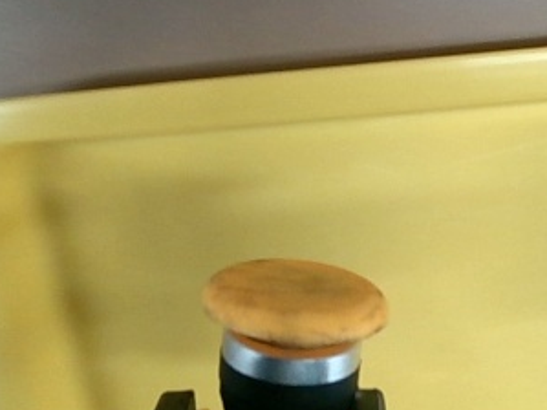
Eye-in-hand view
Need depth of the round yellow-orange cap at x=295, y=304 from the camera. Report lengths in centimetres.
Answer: 15.1 centimetres
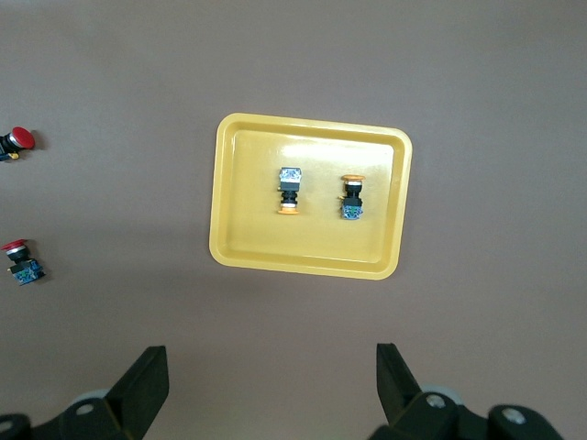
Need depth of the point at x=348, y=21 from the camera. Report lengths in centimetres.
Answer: 60.5 centimetres
